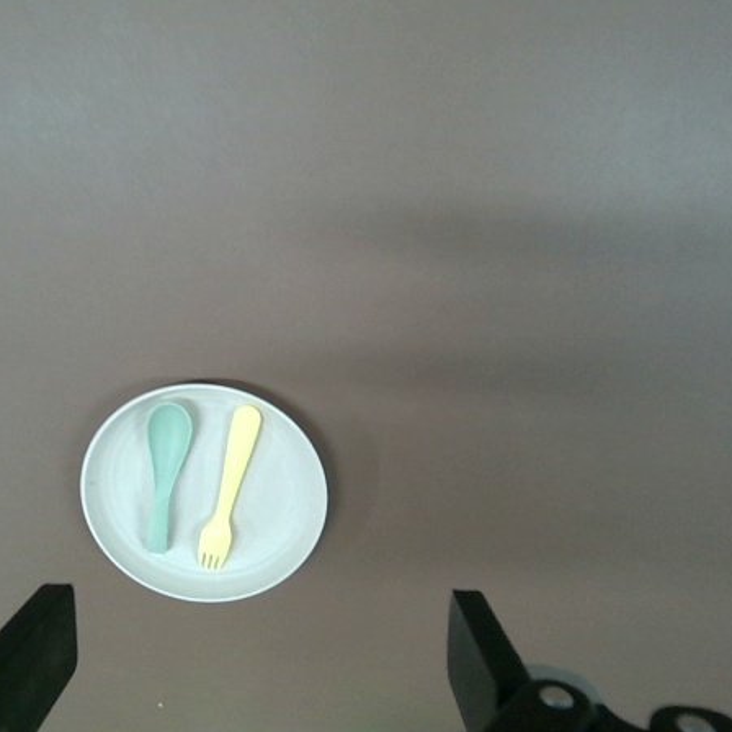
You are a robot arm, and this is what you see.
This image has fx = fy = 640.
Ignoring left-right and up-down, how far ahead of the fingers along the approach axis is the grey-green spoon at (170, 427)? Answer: 0.340 m
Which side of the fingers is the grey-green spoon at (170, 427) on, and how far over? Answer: 0.096 m left
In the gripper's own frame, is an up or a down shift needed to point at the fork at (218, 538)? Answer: down
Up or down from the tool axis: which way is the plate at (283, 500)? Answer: down
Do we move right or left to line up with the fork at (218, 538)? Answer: left
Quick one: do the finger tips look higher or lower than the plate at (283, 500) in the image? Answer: lower
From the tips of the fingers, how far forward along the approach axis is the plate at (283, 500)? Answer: 0.362 m
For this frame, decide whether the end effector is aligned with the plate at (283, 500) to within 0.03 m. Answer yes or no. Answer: no
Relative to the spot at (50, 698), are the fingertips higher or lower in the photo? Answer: higher
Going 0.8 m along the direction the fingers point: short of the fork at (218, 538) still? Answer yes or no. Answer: no
